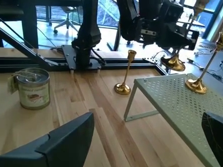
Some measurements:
The tin near column 33, row 89 sideways from the fingers: how far? Tell me briefly.
=> About 274 mm left, I think.
From the tips of the fingers, how far forward along the approach axis is the tin near column 33, row 89? Tell me briefly.
=> Around 289 mm forward.
